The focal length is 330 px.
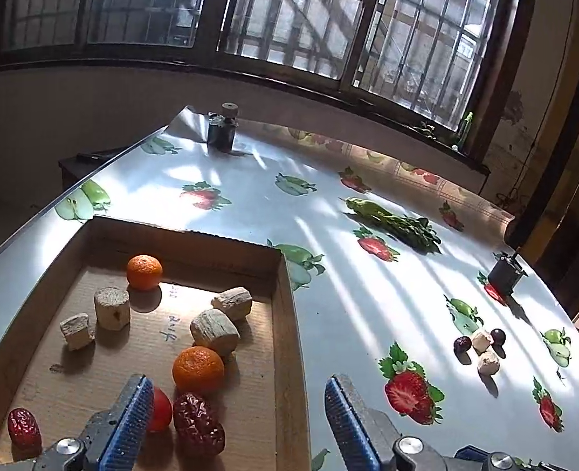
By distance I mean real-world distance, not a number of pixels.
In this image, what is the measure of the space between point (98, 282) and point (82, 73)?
1394 mm

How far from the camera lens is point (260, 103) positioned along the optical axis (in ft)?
4.204

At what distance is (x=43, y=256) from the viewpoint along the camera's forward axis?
26.0cm

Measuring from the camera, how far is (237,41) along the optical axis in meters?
1.296

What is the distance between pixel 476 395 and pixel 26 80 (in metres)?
1.932

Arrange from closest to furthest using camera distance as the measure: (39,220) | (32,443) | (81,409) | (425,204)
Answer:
1. (32,443)
2. (81,409)
3. (39,220)
4. (425,204)

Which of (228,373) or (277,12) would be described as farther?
(277,12)

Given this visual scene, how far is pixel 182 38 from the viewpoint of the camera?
128.1cm

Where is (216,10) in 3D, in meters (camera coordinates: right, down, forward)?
(-0.268, -1.015, 1.201)

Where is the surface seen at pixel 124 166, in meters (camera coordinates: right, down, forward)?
(-0.243, -0.112, 0.453)

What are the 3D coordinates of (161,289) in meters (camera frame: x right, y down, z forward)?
(-0.117, 0.048, 0.286)

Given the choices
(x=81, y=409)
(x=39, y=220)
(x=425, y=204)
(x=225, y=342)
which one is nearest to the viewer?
(x=81, y=409)

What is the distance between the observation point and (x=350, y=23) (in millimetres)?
1237

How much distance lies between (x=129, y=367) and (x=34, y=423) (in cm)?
8.5

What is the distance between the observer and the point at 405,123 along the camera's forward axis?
4.605 ft

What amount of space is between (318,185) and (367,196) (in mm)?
115

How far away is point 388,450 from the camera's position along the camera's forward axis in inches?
2.73

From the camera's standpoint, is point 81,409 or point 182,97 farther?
point 182,97

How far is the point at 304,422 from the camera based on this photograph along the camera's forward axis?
18.4 cm

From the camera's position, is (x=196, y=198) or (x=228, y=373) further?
(x=196, y=198)

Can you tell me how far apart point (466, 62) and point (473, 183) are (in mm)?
593

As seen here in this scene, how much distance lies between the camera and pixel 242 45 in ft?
4.288

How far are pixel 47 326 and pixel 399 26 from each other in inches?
62.80
